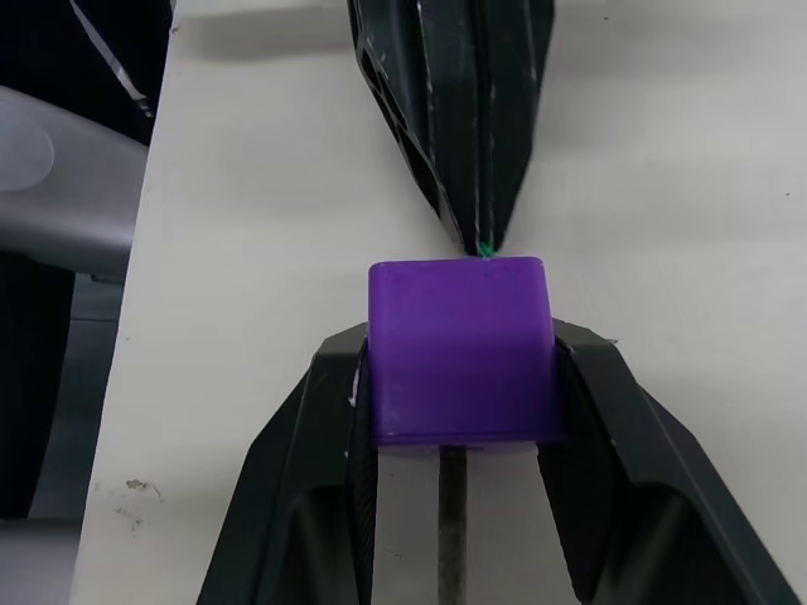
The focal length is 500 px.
- Could you tell me the width of the small purple plastic cube?
- approximately 0.028 m
- What depth would a depth sensor at the camera report for the small purple plastic cube?
- approximately 0.076 m
